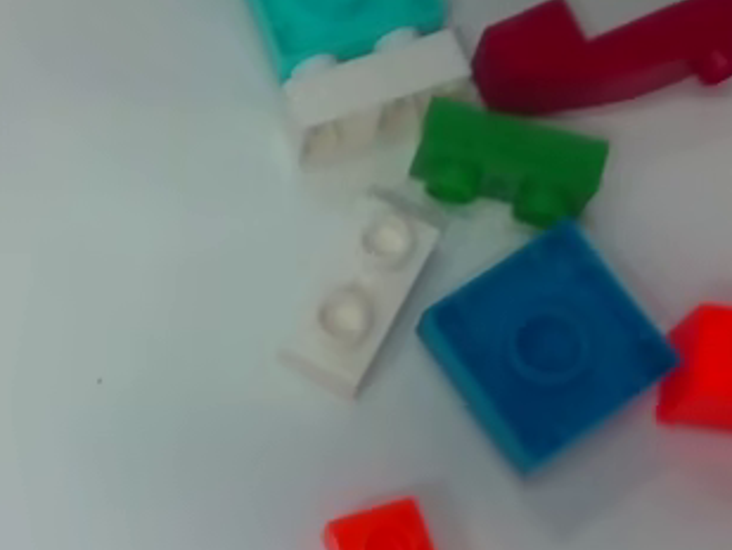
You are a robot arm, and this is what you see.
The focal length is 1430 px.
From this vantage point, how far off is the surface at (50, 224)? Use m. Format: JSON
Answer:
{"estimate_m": 0.255}
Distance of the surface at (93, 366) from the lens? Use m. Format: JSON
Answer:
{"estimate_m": 0.247}
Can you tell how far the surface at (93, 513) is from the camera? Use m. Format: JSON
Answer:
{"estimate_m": 0.238}
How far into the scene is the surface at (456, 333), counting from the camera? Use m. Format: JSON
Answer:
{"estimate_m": 0.245}
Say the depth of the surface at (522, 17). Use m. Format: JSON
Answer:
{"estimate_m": 0.264}
